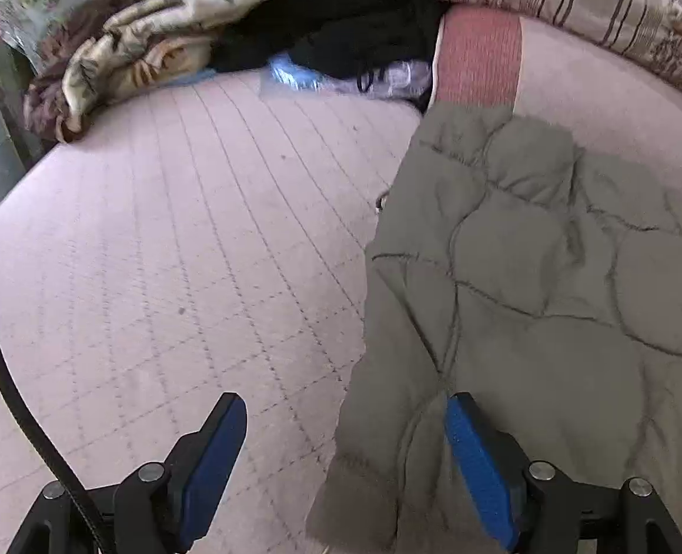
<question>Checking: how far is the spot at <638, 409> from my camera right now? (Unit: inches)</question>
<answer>4.2 inches</answer>
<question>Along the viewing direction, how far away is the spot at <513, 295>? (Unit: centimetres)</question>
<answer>15.4 centimetres</answer>
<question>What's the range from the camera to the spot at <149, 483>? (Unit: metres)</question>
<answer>0.063 metres</answer>
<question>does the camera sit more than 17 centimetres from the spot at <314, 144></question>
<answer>Yep</answer>
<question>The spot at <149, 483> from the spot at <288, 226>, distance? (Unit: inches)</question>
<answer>10.1 inches</answer>
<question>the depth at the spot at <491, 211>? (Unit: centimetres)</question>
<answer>18.7 centimetres</answer>
